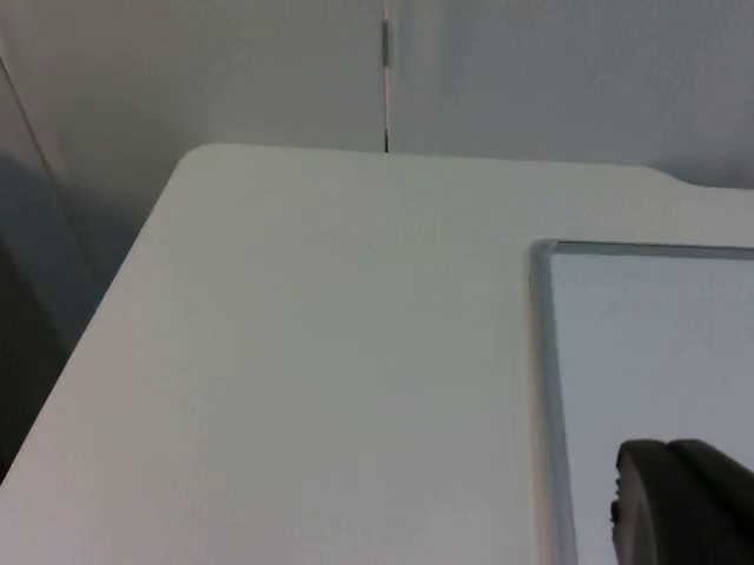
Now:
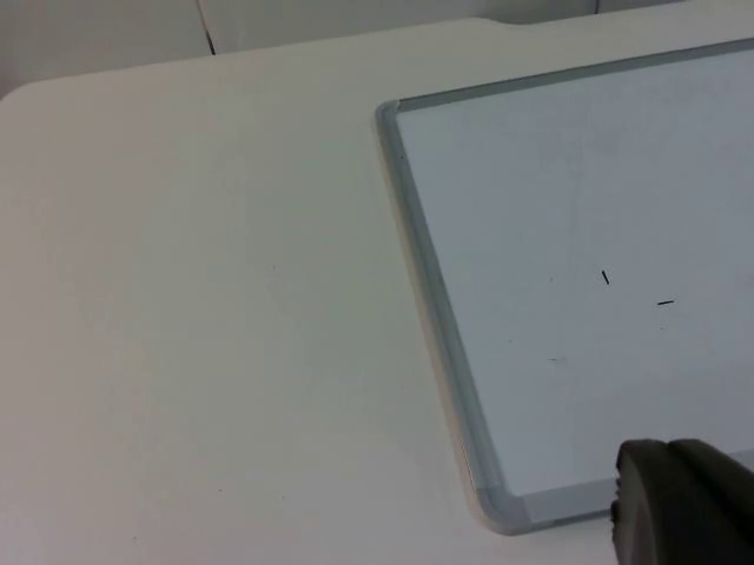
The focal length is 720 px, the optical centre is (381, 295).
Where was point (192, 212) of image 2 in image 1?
[334, 309]
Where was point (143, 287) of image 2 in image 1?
[273, 376]
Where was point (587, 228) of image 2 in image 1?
[731, 430]
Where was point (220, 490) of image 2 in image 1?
out of view
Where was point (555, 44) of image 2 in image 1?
[729, 214]
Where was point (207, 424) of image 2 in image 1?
[305, 541]
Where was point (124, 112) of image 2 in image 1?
[292, 191]
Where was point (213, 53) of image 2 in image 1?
[386, 150]
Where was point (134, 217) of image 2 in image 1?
[280, 300]
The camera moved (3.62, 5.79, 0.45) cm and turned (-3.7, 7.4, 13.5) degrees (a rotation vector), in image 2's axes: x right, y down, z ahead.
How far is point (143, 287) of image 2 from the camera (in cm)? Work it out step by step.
In image 1: (273, 376)
Lens distortion: small
Without the rotation = (273, 376) rotated by (3.7, -7.4, -13.5) degrees = (194, 366)
Disparity in y = 366 − 287 = 79 px
Pixels from centre = 366 − 295 = 71 px
Depth = (focal length × move down − pixels from centre × move ahead) ÷ disparity = (720 × 5.79 − 71 × 0.45) ÷ 79 = (4168.8 − 31.95) ÷ 79 = 4136.85 ÷ 79 = 52.4 cm
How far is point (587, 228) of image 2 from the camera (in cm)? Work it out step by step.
In image 1: (731, 430)
Lens distortion: small
Without the rotation = (731, 430) rotated by (3.7, -7.4, -13.5) degrees = (636, 307)
Disparity in y = 307 − 228 = 79 px
Pixels from centre = 307 − 295 = 12 px
Depth = (focal length × move down − pixels from centre × move ahead) ÷ disparity = (720 × 5.79 − 12 × 0.45) ÷ 79 = (4168.8 − 5.4) ÷ 79 = 4163.4 ÷ 79 = 52.7 cm
